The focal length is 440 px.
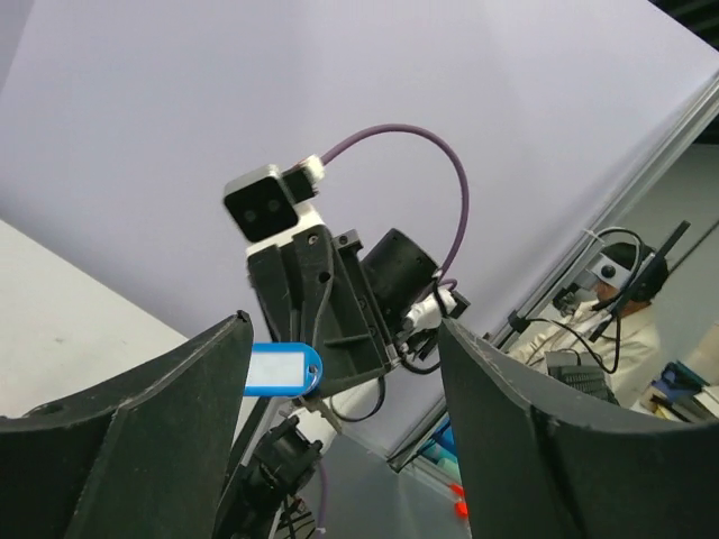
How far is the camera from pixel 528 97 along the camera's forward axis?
74.2 centimetres

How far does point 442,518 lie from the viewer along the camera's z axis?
0.874m

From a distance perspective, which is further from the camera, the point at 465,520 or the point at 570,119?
the point at 465,520

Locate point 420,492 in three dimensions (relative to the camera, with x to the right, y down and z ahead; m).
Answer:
(0.131, 0.449, 0.904)

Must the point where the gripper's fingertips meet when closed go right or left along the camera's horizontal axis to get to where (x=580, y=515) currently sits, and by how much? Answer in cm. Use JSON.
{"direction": "right", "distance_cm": 3.5}

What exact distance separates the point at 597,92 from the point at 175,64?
2.386ft

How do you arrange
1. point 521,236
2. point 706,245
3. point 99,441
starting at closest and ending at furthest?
point 99,441, point 521,236, point 706,245

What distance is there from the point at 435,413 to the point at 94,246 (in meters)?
0.765

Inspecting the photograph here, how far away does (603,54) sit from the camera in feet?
2.343

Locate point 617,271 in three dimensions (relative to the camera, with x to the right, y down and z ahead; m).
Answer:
(0.443, -0.006, 0.746)

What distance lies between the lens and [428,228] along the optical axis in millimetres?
819

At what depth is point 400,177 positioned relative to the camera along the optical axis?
798mm

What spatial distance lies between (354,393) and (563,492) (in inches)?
22.87

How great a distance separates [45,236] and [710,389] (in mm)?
3019

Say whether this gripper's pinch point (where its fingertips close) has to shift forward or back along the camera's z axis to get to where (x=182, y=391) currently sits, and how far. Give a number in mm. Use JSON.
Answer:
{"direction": "back", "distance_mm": 55}

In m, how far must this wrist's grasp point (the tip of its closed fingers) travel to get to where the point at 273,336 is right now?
0.101

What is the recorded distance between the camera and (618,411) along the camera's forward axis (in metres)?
0.074

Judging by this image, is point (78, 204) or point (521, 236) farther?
point (78, 204)

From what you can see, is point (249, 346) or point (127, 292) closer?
point (249, 346)

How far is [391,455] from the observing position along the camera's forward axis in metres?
0.934

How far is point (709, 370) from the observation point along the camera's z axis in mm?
2452

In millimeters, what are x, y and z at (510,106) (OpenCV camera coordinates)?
(261, -287, 748)

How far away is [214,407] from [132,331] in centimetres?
77.0

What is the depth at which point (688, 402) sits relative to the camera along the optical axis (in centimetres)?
236.4

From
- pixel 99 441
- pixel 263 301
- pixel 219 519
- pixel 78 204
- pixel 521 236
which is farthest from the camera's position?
pixel 78 204

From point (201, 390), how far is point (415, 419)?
0.877m

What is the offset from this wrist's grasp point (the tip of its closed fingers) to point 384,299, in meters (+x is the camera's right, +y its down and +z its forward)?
(0.026, 0.002, 0.193)
